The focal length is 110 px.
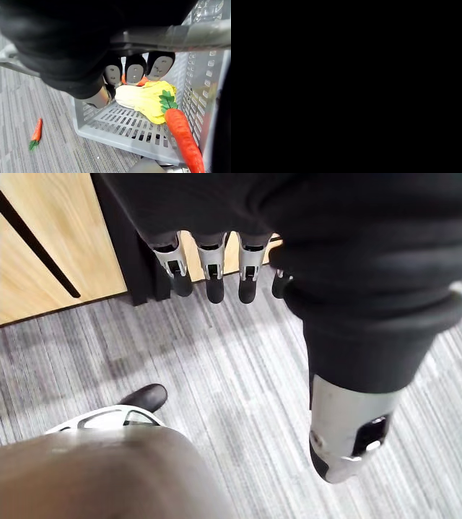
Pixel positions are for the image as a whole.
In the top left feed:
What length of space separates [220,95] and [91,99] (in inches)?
5.30

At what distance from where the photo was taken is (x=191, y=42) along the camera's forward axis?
0.06m

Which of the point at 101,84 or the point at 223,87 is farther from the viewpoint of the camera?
the point at 223,87

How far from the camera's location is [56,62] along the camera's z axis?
5.2 centimetres

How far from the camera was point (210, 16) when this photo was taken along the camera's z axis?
0.17 m

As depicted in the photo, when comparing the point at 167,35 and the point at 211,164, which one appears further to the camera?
the point at 211,164

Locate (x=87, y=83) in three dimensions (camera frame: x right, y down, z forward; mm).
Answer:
(-18, -2, 69)

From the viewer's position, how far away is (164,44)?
6.2cm

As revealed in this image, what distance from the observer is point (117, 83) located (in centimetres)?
10.8

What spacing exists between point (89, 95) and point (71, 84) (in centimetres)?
1.9

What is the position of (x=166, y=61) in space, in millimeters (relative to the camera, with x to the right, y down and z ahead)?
(39, -19, 86)

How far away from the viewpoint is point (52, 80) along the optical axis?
0.206 feet

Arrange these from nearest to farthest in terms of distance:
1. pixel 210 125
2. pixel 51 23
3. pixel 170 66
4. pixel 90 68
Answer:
pixel 51 23
pixel 90 68
pixel 170 66
pixel 210 125

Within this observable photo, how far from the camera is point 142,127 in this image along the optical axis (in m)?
0.26

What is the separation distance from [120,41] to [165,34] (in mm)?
23

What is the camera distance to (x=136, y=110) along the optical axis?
335mm
